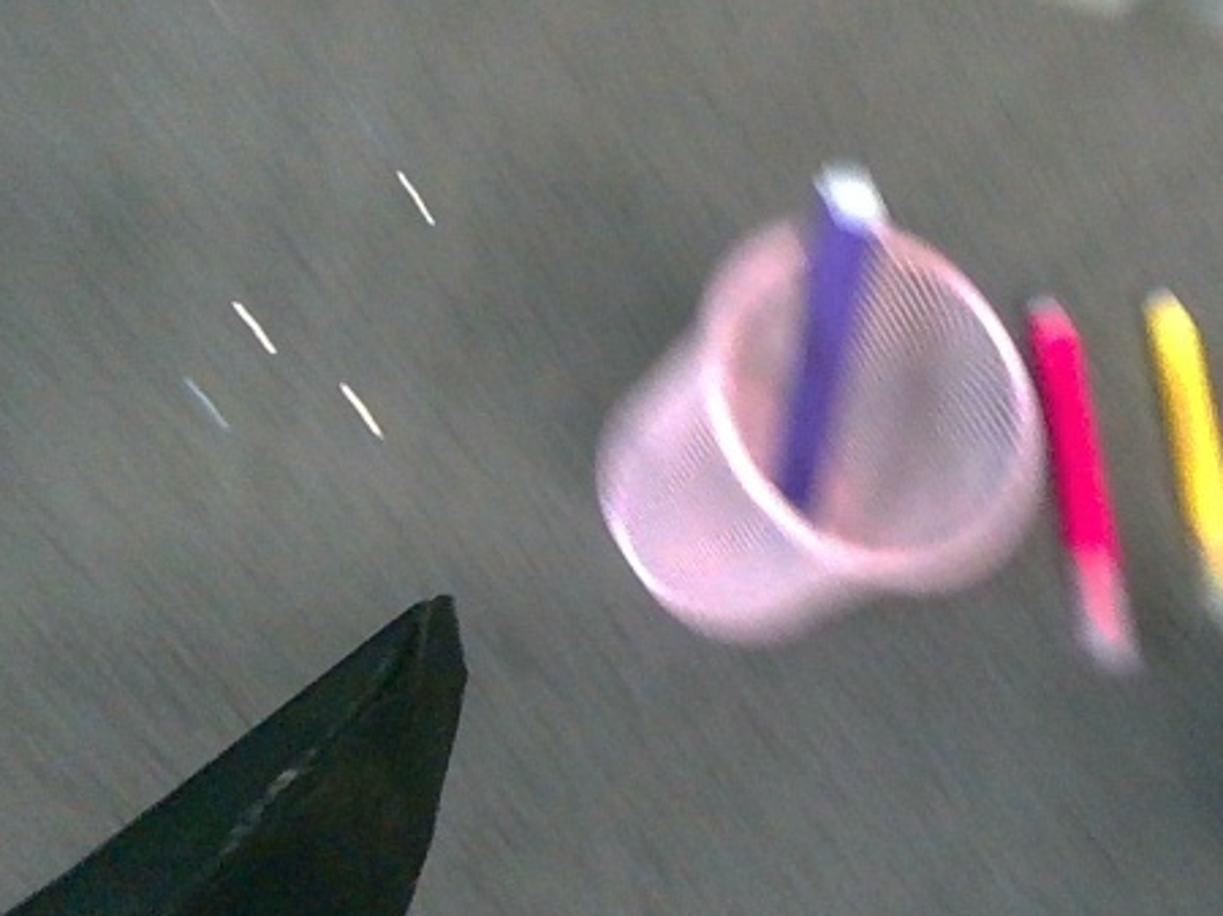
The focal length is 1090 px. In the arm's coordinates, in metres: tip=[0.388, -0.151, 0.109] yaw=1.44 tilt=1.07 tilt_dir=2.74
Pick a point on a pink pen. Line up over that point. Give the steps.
Pink pen: pixel (1061, 362)
Where the gripper would land: (427, 852)
Offset right in the image ≈ 0.200 m
Offset up in the image ≈ 0.183 m
Image right, in the arm's axes = (cos(yaw), sin(yaw)) = (cos(1.44), sin(1.44)) = (0.130, 0.991)
Image up, in the arm's axes = (-sin(yaw), cos(yaw)) = (-0.991, 0.130)
Move = offset right * image right + offset up * image up = 0.200 * (0.130, 0.991) + 0.183 * (-0.991, 0.130) = (-0.155, 0.222) m
Goal = tip + move = (0.388, -0.151) + (-0.155, 0.222) = (0.233, 0.071) m
Distance to move = sqrt((-0.155)^2 + 0.222^2) = 0.271 m
Already lined up (within 0.02 m)? 0.271 >= 0.02, so no
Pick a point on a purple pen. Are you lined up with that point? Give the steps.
Purple pen: pixel (849, 210)
Where the gripper would land: (427, 852)
Offset right in the image ≈ 0.047 m
Offset up in the image ≈ 0.126 m
Image right, in the arm's axes = (cos(yaw), sin(yaw)) = (cos(1.44), sin(1.44)) = (0.130, 0.991)
Image up, in the arm's axes = (-sin(yaw), cos(yaw)) = (-0.991, 0.130)
Move = offset right * image right + offset up * image up = 0.047 * (0.130, 0.991) + 0.126 * (-0.991, 0.130) = (-0.119, 0.063) m
Goal = tip + move = (0.388, -0.151) + (-0.119, 0.063) = (0.269, -0.088) m
Distance to move = sqrt((-0.119)^2 + 0.063^2) = 0.135 m
Lined up (within 0.02 m)? 0.135 >= 0.02, so no
